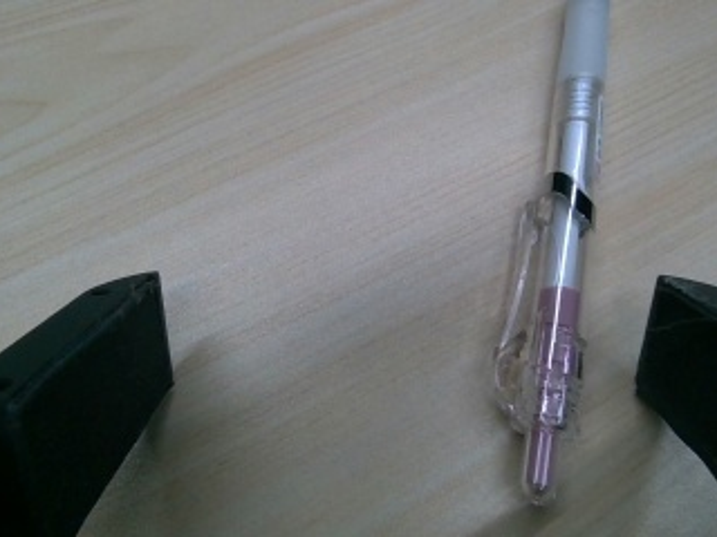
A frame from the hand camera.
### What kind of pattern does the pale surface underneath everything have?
Wood grain

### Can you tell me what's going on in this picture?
A clear pen with a purple end lies on a light wood-grain surface, between two black gripper fingers.

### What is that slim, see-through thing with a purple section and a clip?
A pen

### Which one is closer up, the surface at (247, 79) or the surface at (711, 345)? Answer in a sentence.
The surface at (711, 345) is closest.

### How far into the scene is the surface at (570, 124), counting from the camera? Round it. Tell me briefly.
Close to 12 cm.

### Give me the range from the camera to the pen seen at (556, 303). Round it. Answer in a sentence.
I'd estimate 10 cm.

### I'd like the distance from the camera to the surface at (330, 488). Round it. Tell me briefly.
9 cm.

